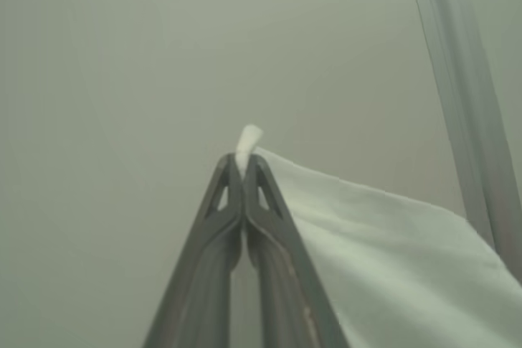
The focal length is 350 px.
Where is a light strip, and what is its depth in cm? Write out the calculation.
Location: (462, 102)
Edge pixels: (437, 86), (490, 73)
Apparent size = sqrt((490 - 437)^2 + (86 - 73)^2) = 55 px
Actual size ≈ 6.7 cm
Distance from the camera = focal length * actual size / apparent size = 350 * 6.7 / 55 = 42.6 cm
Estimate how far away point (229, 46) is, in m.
0.397
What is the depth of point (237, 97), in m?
0.392
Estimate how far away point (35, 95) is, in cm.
37.6
